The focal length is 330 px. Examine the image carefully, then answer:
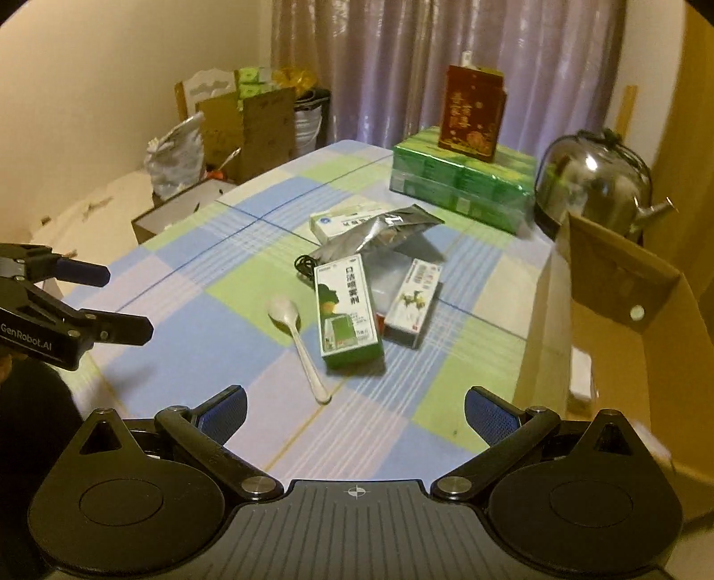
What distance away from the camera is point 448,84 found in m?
0.48

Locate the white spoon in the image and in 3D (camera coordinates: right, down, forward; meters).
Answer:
(296,334), at (-0.062, 0.025, 0.355)

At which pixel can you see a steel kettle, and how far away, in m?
[595,178], 0.458 m

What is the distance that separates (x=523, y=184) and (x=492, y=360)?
33.9 cm

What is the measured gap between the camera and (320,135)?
1.64m

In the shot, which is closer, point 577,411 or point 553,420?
point 553,420

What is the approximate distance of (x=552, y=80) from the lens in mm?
983

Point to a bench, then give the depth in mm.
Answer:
(187, 339), 343 mm

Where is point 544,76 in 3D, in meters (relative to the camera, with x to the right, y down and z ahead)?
(0.804, -0.989, 0.989)

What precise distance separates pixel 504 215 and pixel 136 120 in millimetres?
1726

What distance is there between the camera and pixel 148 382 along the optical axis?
11.75 inches

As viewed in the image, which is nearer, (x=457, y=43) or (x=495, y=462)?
(x=495, y=462)

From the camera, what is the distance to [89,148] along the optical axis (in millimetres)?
1092

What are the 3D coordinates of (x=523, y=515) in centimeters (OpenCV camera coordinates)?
(2.8, 3.4, 4.3)

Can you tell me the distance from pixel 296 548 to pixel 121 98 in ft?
6.12

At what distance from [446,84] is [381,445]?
0.58 meters

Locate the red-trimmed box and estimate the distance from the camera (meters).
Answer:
(413,301), 0.375 meters

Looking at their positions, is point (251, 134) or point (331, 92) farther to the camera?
point (331, 92)

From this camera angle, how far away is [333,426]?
28.8cm

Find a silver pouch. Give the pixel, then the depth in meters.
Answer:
[379,232], 0.409 meters

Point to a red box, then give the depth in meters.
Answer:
(472, 114), 0.496 meters

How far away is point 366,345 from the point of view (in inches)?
12.08

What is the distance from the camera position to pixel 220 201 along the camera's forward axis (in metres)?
0.57
